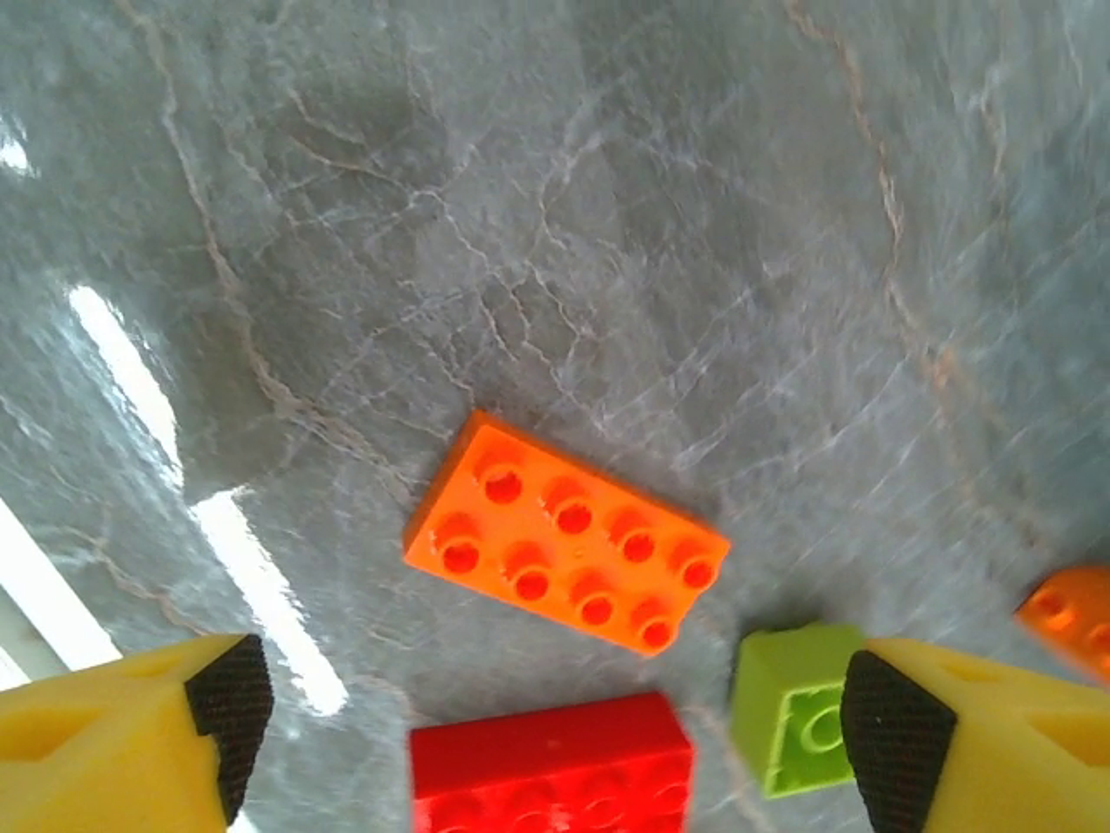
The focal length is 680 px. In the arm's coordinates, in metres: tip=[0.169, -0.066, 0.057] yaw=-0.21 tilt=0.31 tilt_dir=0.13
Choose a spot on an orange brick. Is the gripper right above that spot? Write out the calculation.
Orange brick: at (568, 556)
Where the gripper would land: (494, 527)
Offset right in the image ≈ 0.015 m
Offset up in the image ≈ -0.009 m
Image right, in the arm's axes = (cos(yaw), sin(yaw)) = (cos(-0.21), sin(-0.21)) = (0.978, -0.208)
Image up, in the arm's axes = (-sin(yaw), cos(yaw)) = (0.208, 0.978)
Move = offset right × image right + offset up × image up = 0.015 × (0.978, -0.208) + (-0.009) × (0.208, 0.978) = (0.013, -0.012) m
Target = tip + move = (0.169, -0.066) + (0.013, -0.012) = (0.182, -0.078) m
Distance to move = √(0.013² + (-0.012)²) = 0.018 m
Lined up (within 0.02 m)? 0.018 < 0.02, so yes
